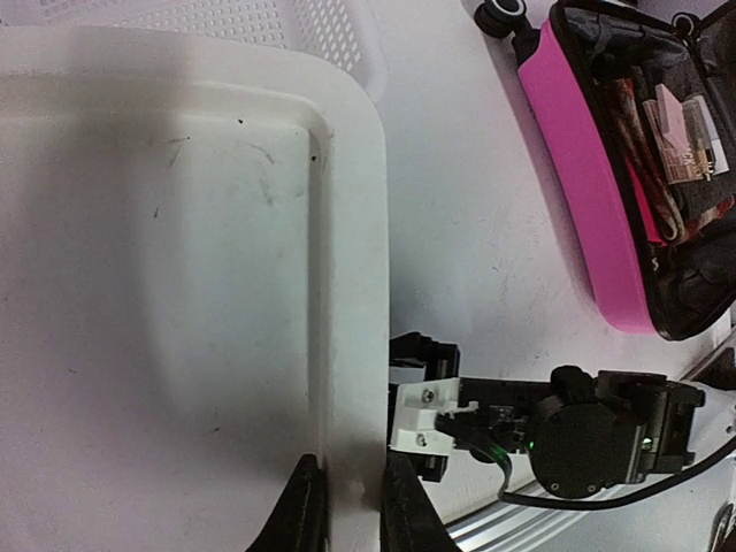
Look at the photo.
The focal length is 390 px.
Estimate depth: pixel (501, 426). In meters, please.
Depth: 0.244 m.
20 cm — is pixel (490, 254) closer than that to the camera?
No
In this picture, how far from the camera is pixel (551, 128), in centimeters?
Maybe 39.0 cm.
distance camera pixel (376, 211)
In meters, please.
I'd estimate 0.098 m.
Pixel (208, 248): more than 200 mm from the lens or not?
No
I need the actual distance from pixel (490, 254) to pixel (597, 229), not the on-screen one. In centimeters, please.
Approximately 12.8 cm.
